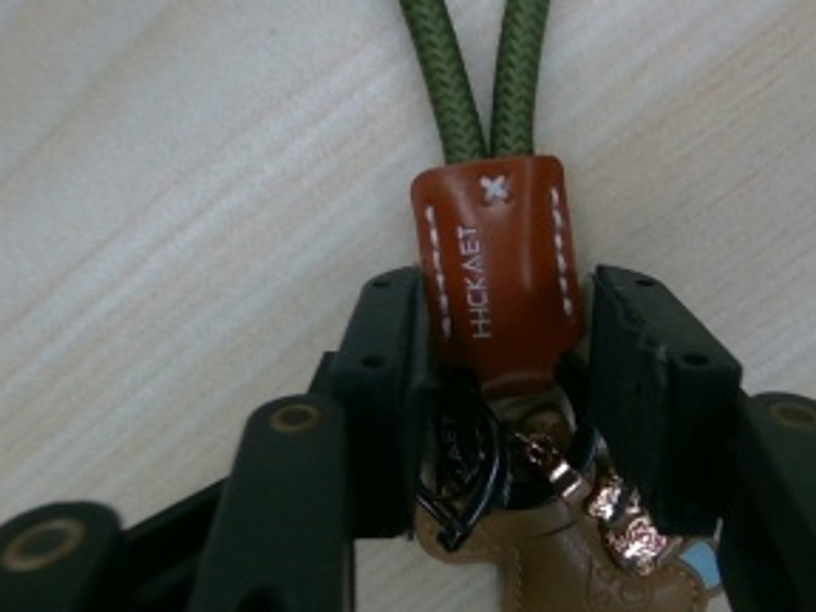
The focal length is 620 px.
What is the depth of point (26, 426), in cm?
11.3
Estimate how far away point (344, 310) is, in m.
0.11
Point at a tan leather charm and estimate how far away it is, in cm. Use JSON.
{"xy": [491, 205], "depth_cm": 9.8}
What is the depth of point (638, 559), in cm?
11.2
